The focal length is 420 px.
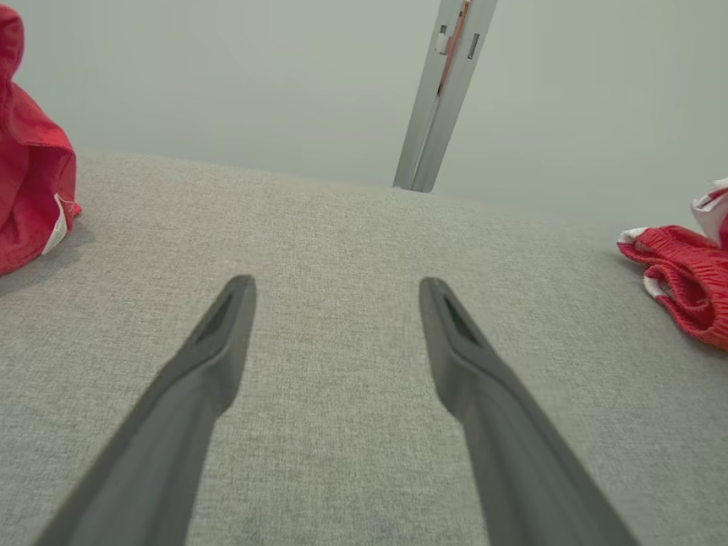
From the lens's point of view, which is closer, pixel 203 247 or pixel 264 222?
pixel 203 247

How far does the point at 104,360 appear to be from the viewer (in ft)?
0.625

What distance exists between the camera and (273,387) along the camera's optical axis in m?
0.200

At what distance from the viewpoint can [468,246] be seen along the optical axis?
1.135ft

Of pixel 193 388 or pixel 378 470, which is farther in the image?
pixel 378 470

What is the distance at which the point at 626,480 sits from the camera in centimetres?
20.5

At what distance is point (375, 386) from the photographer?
213mm

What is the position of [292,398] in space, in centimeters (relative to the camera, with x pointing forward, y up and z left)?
(19.8, -6.1, 3.5)

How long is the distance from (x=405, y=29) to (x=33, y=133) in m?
0.545

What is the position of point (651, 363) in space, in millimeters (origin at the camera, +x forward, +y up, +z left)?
(275, -57, -181)

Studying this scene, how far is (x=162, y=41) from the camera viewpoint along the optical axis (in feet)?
1.898

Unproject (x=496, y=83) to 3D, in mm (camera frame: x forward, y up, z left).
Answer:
(663, 298, -208)

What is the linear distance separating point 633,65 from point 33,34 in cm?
91.6

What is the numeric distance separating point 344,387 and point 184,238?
0.514 feet

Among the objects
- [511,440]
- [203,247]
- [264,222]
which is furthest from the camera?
[264,222]

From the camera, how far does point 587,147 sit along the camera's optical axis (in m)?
0.738

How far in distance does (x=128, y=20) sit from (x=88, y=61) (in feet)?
0.305

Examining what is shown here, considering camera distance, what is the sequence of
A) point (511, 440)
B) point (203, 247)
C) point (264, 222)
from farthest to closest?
point (264, 222), point (203, 247), point (511, 440)

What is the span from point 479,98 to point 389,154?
165 mm

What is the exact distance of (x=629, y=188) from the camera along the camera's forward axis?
31.23 inches

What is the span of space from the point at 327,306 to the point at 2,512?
17.4 centimetres

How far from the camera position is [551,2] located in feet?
1.975

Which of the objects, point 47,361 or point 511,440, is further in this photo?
point 47,361
